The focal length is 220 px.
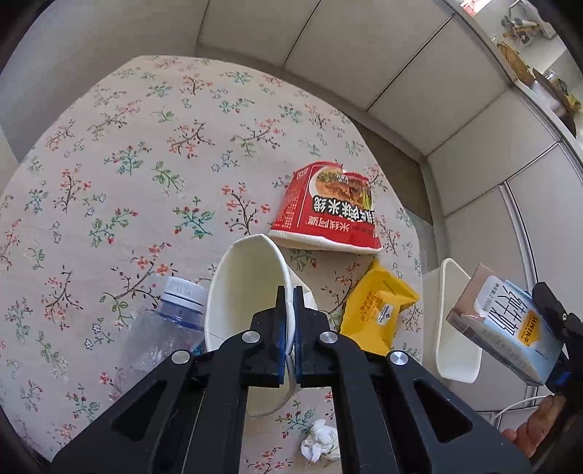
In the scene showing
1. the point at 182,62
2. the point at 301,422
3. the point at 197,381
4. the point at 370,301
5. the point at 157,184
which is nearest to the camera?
the point at 197,381

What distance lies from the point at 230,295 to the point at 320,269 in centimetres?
11.3

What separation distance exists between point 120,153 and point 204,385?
9.67 inches

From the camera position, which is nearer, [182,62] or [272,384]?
[272,384]

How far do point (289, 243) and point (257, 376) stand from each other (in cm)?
14.9

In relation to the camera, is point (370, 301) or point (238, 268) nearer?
point (238, 268)

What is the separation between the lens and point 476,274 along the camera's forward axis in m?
0.131

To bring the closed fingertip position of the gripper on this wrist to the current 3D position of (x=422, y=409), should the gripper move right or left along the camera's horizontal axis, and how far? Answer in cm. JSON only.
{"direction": "right", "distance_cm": 3.6}

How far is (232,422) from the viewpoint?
4.0cm

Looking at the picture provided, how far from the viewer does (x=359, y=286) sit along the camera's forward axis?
22.8cm

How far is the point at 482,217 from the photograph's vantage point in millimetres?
575

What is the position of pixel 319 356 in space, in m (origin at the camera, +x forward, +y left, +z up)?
(0.072, -0.010, -0.042)

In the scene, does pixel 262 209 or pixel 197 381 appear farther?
pixel 262 209

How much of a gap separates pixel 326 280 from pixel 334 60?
84.3cm

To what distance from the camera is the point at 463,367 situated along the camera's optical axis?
32.2 centimetres

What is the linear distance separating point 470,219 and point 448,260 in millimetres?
475

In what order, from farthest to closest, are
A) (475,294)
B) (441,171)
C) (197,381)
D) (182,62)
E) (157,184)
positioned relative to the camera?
1. (441,171)
2. (182,62)
3. (157,184)
4. (475,294)
5. (197,381)

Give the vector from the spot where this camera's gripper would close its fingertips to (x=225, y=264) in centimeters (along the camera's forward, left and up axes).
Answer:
(1.0, 4.2, 1.8)

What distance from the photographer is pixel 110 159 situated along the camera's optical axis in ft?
0.574

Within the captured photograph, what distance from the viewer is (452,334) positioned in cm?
40.7

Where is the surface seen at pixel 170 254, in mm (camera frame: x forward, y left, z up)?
(175, 105, -14)

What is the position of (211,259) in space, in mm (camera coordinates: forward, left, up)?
(189, 70, -19)

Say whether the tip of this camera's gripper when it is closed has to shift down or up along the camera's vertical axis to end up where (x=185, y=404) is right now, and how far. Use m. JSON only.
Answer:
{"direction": "down", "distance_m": 0.017}

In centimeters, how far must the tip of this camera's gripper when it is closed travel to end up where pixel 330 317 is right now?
10.2

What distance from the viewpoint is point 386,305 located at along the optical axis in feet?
0.727

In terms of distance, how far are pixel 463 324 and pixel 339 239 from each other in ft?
0.437

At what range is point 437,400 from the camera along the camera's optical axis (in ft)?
0.141
